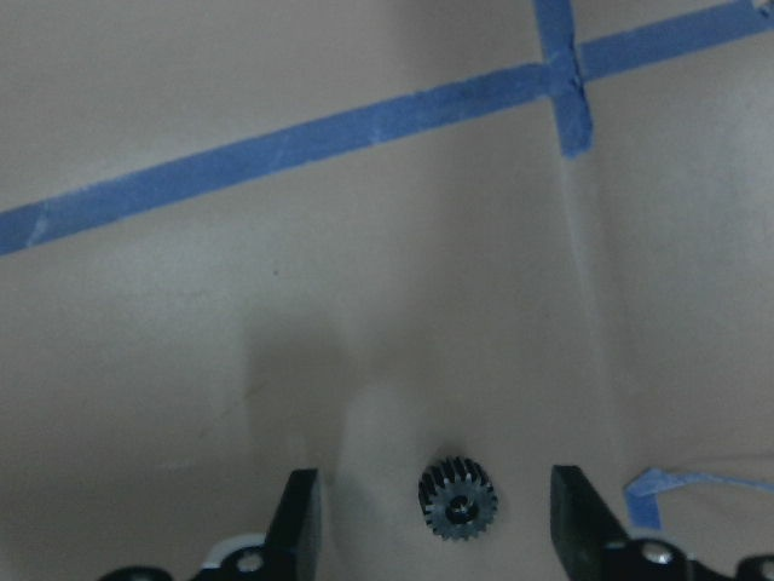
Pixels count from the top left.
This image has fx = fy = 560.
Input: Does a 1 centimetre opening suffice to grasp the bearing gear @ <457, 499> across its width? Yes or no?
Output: no
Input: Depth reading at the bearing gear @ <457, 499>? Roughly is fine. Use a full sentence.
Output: The distance from the camera to the bearing gear @ <457, 499> is 16 centimetres.
